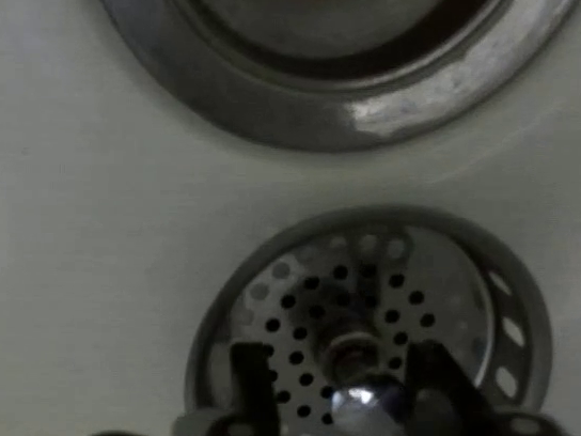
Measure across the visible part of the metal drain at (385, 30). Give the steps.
Physical span ≈ 9.8 cm
Endpoints: (116, 30), (559, 30)
Apparent span = 559 - 116 = 443 px
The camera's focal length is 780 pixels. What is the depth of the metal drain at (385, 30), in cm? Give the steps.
Distance from the camera = focal length × physical span / apparent span = 780 × 9.8 / 443 = 17.3 cm
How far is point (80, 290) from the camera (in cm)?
20.0
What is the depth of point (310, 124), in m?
0.184
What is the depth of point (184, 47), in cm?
17.6
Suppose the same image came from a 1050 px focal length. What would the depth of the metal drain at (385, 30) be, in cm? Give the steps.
Distance from the camera = focal length × physical span / apparent span = 1050 × 9.8 / 443 = 23.2 cm
